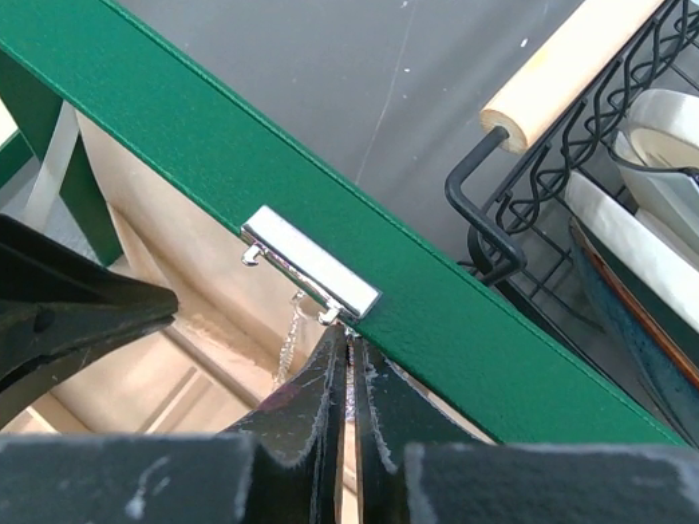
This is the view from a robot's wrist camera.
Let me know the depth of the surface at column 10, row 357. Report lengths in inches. 5.9 in.
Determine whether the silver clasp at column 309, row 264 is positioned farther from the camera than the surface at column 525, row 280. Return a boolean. False
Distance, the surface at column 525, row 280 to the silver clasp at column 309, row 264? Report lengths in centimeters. 23.0 cm.
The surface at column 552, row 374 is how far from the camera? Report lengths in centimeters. 13.0 cm.
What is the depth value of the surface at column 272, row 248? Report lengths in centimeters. 12.5 cm.
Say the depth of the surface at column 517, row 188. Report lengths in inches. 13.8 in.
